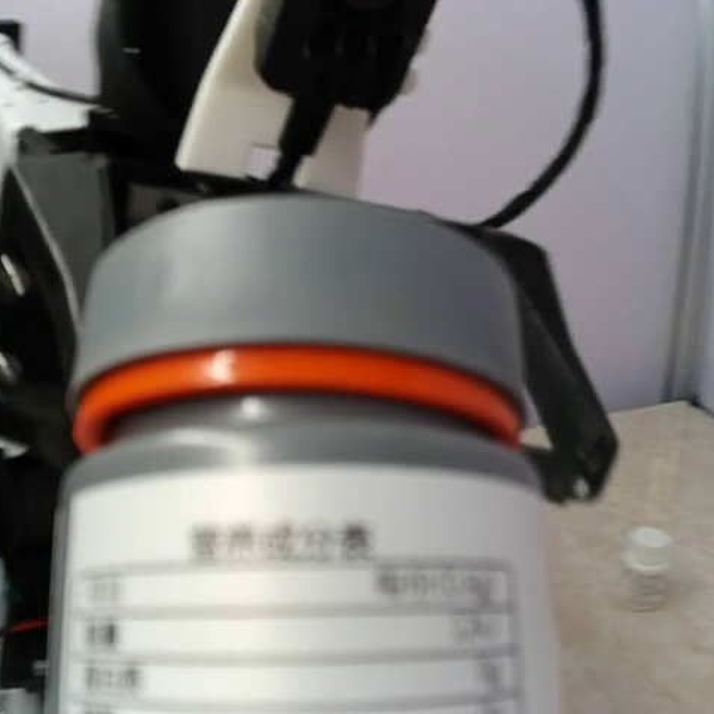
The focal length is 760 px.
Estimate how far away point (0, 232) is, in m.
0.151
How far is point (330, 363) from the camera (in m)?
0.062
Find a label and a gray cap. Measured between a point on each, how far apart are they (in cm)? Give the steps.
Label: pixel (284, 588), depth ≈ 5.4 cm
Gray cap: pixel (267, 268), depth ≈ 6.5 cm
Difference across the image ≈ 2.4 cm
Depth difference = 6.5 - 5.4 = 1.1 cm
Distance = √(difference across the image² + depth difference²) = √(2.4² + 1.1²) = 2.6 cm
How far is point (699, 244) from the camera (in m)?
0.876
